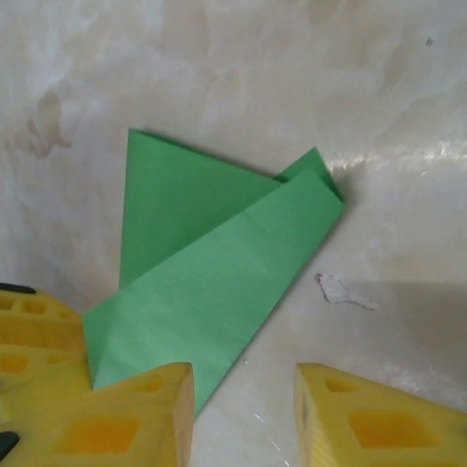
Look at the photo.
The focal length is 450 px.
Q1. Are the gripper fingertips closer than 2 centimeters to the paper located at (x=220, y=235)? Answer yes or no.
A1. No.

